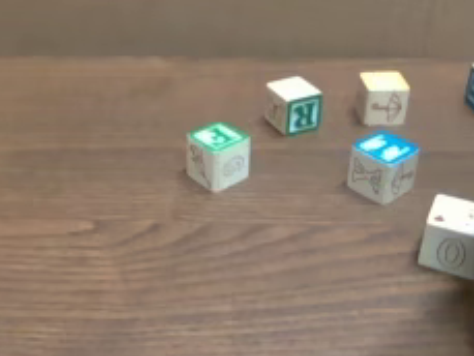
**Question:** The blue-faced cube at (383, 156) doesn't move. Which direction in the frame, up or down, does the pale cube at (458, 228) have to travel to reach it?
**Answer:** up

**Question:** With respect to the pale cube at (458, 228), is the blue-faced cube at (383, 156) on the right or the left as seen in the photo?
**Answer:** left

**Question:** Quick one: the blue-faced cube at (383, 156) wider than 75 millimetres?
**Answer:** no

